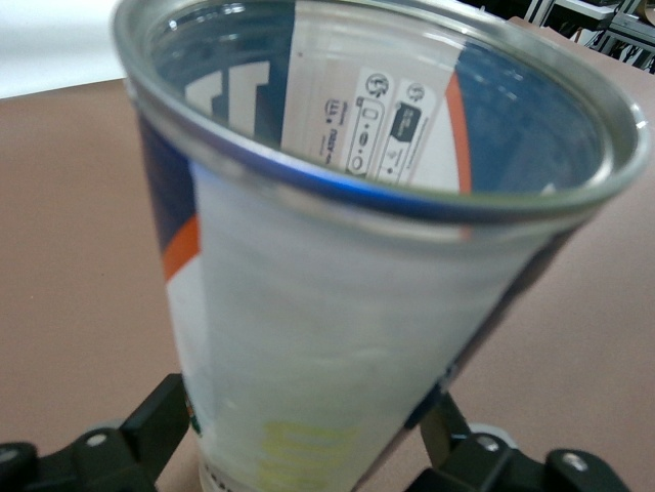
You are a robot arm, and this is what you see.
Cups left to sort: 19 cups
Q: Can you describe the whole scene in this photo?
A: A clear, tapered container with a blue, white and orange printed wrapper fills most of the view, standing over a plain brownish surface. Black gripper parts with screws show at the bottom left and bottom right. A bright white area is at the top left, and some metal framing is visible at the top right.
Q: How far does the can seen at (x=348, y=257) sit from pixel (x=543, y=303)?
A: The estimated distance from the can seen at (x=348, y=257) to pixel (x=543, y=303) is 0.301 meters.
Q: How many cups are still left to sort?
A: 19 cups
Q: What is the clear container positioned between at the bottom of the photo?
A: It is between the two black gripper fingers.
